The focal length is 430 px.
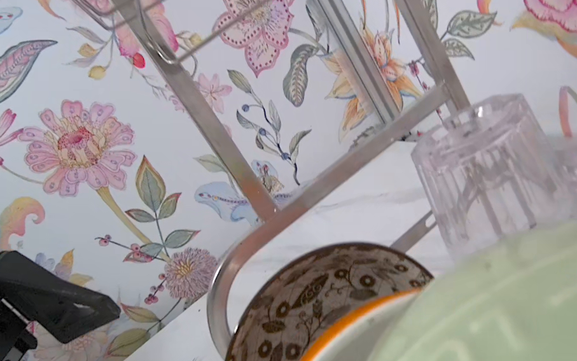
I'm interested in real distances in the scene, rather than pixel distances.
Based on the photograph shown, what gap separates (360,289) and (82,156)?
607 millimetres

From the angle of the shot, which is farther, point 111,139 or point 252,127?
point 252,127

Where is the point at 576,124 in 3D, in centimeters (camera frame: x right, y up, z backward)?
(32.6, 5.9, -44.8)

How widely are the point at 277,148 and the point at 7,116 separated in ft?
1.328

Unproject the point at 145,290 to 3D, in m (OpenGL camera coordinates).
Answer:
(-0.236, -0.175, -0.753)

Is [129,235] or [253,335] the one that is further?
[129,235]

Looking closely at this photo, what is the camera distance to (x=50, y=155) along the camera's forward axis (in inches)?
27.61

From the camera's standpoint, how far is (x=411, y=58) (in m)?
0.672

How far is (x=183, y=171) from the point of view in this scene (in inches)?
29.53

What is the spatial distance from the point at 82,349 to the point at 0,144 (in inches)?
12.73

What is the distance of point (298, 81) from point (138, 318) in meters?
0.472

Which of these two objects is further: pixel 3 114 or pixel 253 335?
pixel 3 114

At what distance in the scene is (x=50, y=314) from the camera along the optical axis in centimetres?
28.5

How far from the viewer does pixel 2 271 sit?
0.891ft

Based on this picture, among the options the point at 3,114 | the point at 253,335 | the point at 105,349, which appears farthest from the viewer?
the point at 105,349

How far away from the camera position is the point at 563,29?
1.331 ft

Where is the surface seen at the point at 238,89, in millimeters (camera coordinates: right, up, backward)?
(-82, 147, -757)

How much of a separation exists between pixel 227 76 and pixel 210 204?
208 mm

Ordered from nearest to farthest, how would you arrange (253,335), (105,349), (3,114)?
1. (253,335)
2. (3,114)
3. (105,349)

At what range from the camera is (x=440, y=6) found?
1.803ft

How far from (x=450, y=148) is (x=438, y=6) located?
39.2 centimetres

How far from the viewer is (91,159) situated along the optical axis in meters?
0.714

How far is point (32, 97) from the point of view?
688 mm
